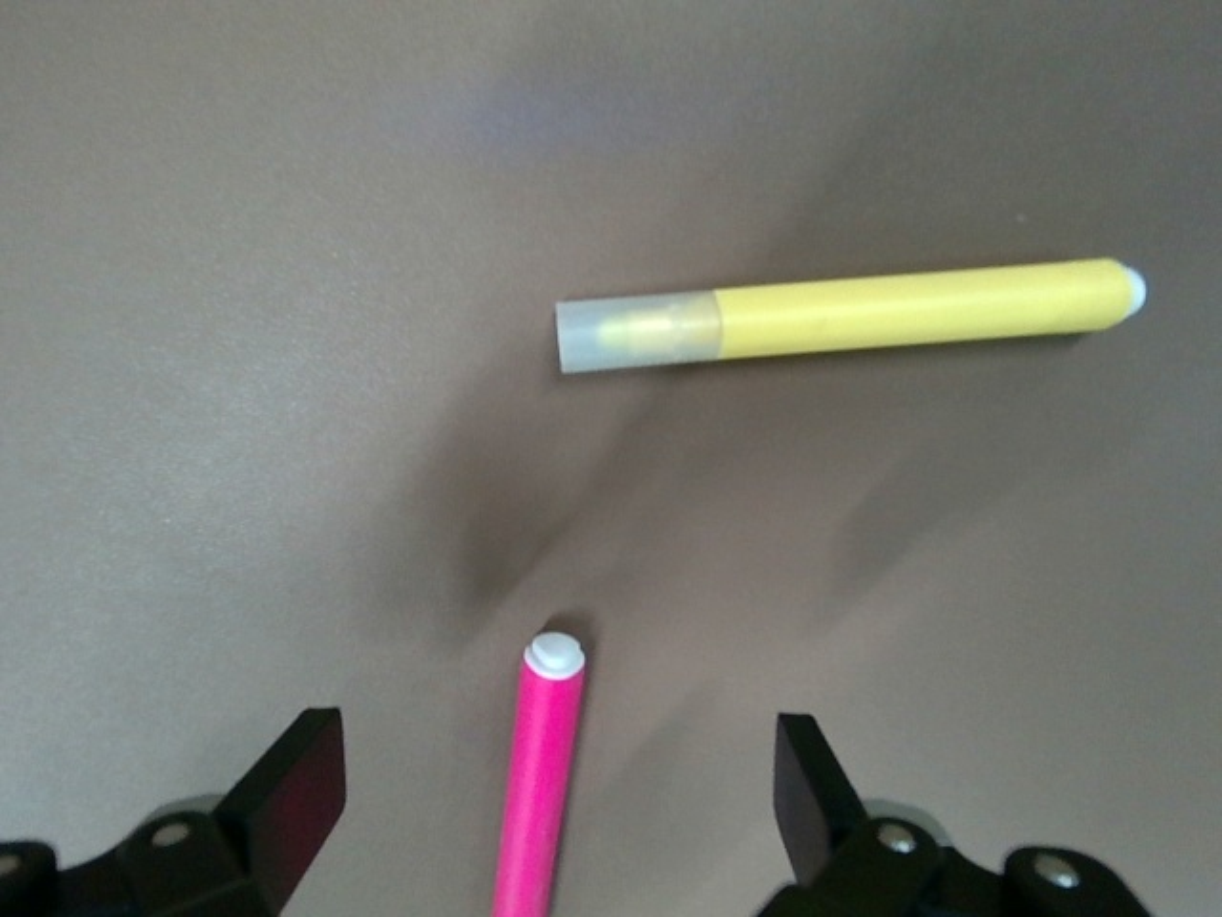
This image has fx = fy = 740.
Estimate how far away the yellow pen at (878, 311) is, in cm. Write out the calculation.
True span ≈ 13.2 cm
Edge pixels: (559, 337), (1145, 291)
Span in pixels = √((1145 - 559)² + (337 - 291)²) = 588 px
Distance = focal length · true span / span in pixels = 740 · 13.2 / 588 = 16.6 cm
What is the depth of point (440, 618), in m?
0.186
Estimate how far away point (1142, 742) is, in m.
0.217
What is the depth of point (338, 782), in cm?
14.8
